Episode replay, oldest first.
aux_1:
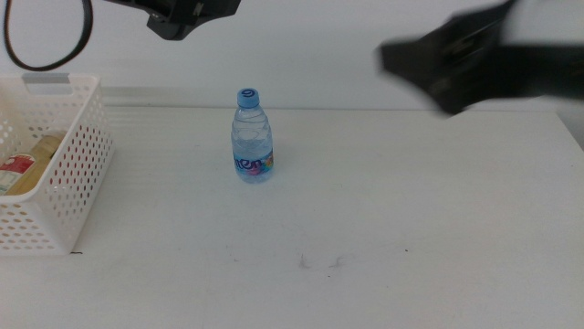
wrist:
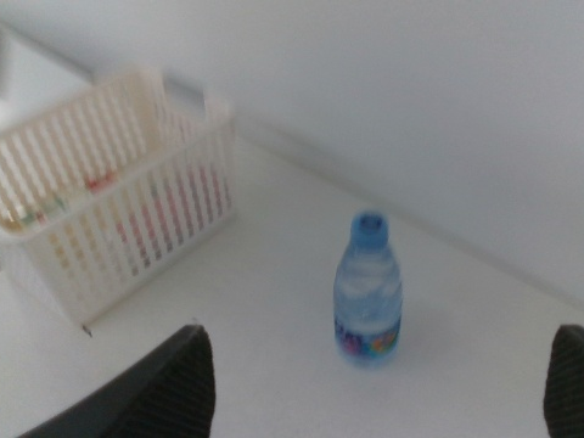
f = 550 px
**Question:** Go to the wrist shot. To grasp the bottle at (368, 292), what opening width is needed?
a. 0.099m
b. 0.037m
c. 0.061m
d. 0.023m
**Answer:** c

